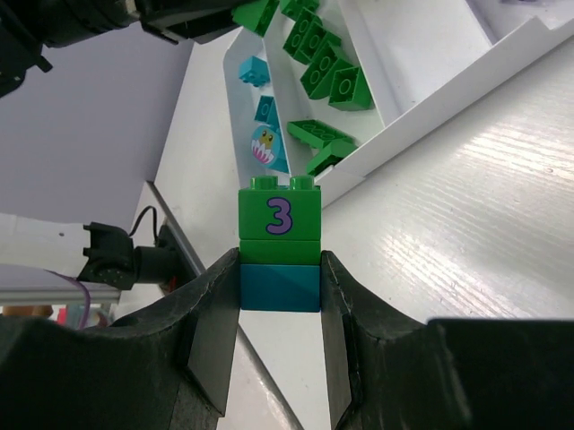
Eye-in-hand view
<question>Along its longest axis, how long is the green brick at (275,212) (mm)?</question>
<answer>31</answer>
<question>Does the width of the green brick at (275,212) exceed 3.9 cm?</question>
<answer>nope</answer>
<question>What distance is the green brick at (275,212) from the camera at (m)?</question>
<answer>0.13</answer>
